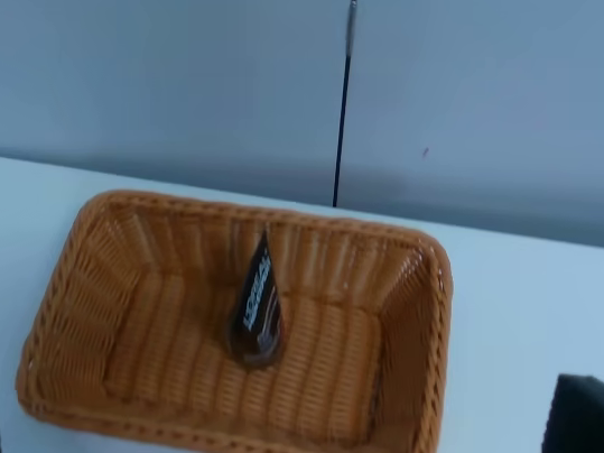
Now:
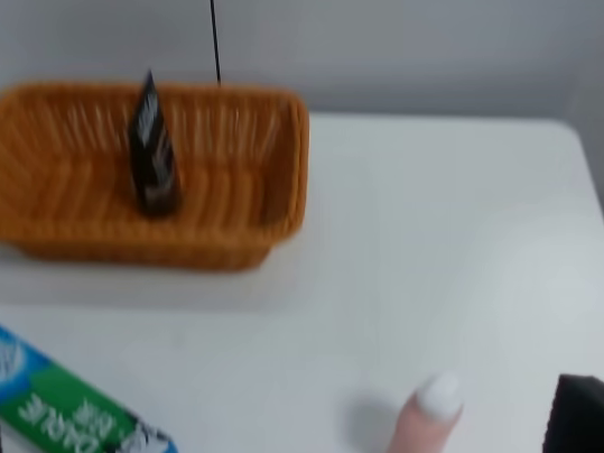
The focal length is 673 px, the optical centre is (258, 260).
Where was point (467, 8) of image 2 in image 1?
out of view
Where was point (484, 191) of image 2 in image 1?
out of view
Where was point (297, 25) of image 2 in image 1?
[446, 133]
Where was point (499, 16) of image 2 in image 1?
out of view
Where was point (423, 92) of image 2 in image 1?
[589, 206]
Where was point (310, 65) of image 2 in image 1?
[453, 169]
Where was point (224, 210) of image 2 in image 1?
[333, 364]
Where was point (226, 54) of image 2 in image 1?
[351, 150]
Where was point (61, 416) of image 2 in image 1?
out of view
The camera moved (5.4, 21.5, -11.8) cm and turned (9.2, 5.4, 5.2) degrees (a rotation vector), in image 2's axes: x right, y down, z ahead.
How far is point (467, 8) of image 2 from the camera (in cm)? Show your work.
In image 1: out of view, so can't triangulate
Depth by eye ≈ 67.1 cm
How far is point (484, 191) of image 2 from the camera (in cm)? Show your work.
In image 1: out of view, so can't triangulate
Depth by eye ≈ 67.4 cm
